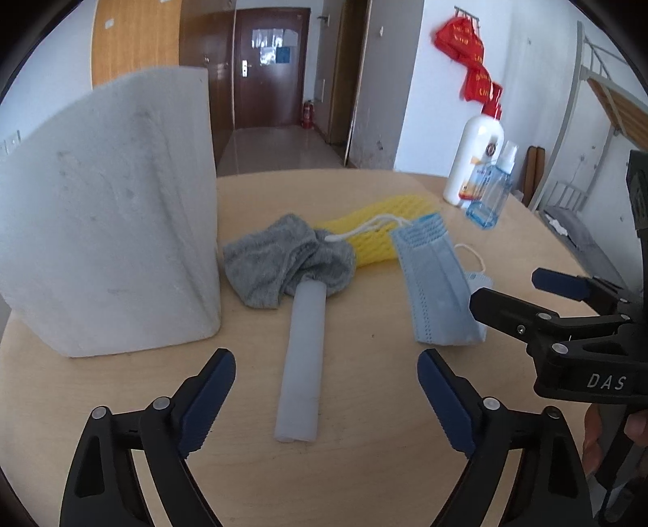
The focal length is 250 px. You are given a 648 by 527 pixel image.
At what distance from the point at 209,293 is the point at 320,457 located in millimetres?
114

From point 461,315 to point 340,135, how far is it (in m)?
2.939

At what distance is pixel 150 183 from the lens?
0.229ft

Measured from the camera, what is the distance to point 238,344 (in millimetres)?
155

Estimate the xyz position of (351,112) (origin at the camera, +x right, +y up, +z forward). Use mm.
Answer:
(287, 1891, 2298)

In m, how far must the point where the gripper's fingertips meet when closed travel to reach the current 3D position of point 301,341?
0.026

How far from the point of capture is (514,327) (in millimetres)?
90

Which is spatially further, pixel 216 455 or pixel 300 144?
pixel 300 144

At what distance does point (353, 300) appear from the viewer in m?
0.188

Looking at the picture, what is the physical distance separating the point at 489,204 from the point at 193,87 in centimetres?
35.0

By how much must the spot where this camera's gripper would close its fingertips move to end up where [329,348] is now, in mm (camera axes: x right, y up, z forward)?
(3, -9, 30)

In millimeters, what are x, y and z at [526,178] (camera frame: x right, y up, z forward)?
(1805, 933, 1542)

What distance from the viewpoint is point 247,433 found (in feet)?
0.385

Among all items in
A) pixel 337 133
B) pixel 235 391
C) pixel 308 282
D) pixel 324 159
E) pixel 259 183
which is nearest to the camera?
pixel 235 391

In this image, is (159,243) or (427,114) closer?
(159,243)

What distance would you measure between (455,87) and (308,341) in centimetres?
169.9

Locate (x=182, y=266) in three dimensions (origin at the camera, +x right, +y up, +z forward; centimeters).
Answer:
(-6.7, 0.7, 10.4)

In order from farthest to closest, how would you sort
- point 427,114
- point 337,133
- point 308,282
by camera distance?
point 337,133
point 427,114
point 308,282

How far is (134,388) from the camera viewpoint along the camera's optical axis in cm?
12.0

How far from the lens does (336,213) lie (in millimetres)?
267

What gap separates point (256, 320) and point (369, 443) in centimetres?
11.0

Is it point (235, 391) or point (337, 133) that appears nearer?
point (235, 391)

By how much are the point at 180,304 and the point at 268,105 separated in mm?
3874

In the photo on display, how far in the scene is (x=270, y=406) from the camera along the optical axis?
130 millimetres

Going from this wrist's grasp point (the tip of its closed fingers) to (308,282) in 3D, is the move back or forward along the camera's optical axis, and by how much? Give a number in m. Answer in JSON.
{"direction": "forward", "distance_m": 0.048}

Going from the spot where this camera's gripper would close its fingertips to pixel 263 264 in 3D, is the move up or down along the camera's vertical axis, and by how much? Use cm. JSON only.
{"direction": "up", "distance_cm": 4.7}

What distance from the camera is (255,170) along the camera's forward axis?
2.006m
